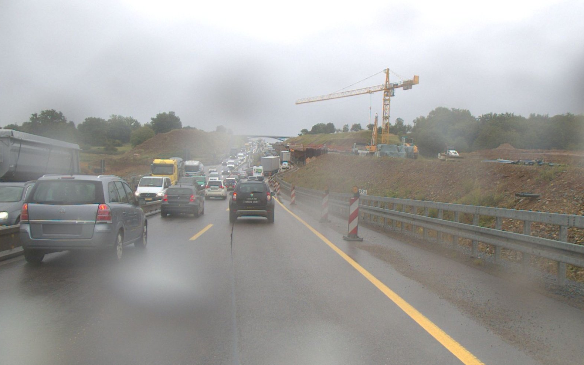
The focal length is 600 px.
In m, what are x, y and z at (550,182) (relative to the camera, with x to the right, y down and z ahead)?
(11.27, -0.01, 26.35)

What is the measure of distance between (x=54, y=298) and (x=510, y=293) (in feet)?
23.8

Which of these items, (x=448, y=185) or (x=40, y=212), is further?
(x=448, y=185)

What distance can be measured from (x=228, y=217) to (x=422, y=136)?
875 centimetres

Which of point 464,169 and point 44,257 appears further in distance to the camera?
point 464,169

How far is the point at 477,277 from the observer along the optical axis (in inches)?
407

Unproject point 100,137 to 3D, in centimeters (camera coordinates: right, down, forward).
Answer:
(-327, -73, 1009)

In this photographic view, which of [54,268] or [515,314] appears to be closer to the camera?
[515,314]

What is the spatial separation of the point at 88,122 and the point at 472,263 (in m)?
8.14

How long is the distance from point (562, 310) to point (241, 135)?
1629 cm

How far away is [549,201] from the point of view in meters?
24.1

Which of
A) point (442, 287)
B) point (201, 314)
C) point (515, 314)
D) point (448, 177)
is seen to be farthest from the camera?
point (448, 177)

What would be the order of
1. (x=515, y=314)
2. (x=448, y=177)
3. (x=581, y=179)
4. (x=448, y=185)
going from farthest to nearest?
(x=448, y=177) > (x=448, y=185) > (x=581, y=179) > (x=515, y=314)

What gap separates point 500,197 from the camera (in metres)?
28.8

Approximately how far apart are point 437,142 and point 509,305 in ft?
30.3

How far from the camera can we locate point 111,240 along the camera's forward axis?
10321 millimetres

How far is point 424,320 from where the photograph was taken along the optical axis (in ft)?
23.0

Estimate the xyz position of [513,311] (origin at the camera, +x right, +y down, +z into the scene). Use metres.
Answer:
(2.79, 1.56, 7.62)

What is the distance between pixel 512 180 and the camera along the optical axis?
1200 inches

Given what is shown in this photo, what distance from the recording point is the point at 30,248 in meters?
9.88

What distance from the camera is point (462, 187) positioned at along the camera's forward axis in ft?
117

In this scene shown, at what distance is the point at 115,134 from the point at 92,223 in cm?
150

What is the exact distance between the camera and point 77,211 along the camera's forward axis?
32.9 feet
